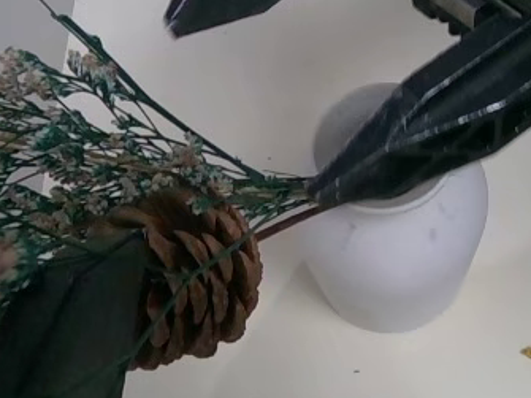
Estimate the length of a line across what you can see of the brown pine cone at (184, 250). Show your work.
Physical span ~ 3.5 cm
Opposite edges: (175, 190), (202, 357)
Span in pixels = sqrt((202 - 175)**2 + (357 - 190)**2) = 169 px
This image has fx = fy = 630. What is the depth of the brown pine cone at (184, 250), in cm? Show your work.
Distance = focal length * physical span / span in pixels = 630 * 3.5 / 169 = 13.0 cm
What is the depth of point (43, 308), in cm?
7.0
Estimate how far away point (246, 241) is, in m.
0.123
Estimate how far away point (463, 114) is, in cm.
11.2
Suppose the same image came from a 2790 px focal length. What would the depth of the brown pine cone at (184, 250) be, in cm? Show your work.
Distance = focal length * physical span / span in pixels = 2790 * 3.5 / 169 = 57.8 cm
